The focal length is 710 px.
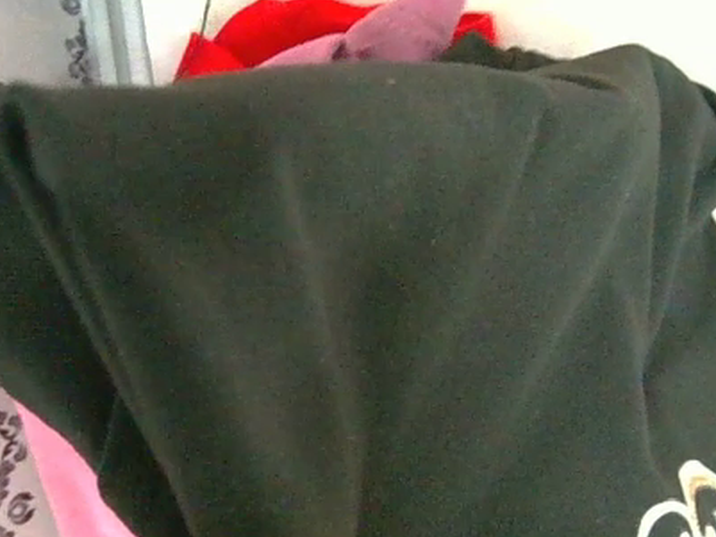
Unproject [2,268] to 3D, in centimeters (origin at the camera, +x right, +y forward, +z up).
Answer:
(-3.7, 7.0, 0.0)

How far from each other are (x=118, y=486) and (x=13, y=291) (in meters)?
0.023

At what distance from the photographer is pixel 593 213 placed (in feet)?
0.426

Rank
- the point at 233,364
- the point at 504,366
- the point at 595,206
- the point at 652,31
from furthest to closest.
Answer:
the point at 652,31 > the point at 595,206 > the point at 504,366 > the point at 233,364

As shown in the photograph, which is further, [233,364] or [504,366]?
[504,366]

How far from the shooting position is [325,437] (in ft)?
0.258

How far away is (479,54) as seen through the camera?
0.710 feet

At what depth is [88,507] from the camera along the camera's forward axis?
224 millimetres

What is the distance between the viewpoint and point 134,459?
68mm

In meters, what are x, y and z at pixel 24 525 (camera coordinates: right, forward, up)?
(-0.139, 0.272, -0.107)

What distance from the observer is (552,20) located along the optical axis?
0.251m

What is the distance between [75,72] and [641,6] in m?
0.250

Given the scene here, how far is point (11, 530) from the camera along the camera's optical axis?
26.6cm

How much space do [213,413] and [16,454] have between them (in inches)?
9.87

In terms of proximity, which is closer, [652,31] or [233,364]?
[233,364]

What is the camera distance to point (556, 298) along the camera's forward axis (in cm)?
11.9

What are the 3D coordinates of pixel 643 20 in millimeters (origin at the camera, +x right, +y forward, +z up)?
(91, 242, 79)

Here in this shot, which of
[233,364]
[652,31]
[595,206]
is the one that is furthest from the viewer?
[652,31]

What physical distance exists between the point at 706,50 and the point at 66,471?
248mm

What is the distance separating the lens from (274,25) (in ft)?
0.897

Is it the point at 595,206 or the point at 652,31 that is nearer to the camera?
the point at 595,206

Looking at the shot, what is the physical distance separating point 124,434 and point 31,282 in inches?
0.73

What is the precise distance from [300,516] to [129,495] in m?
0.018
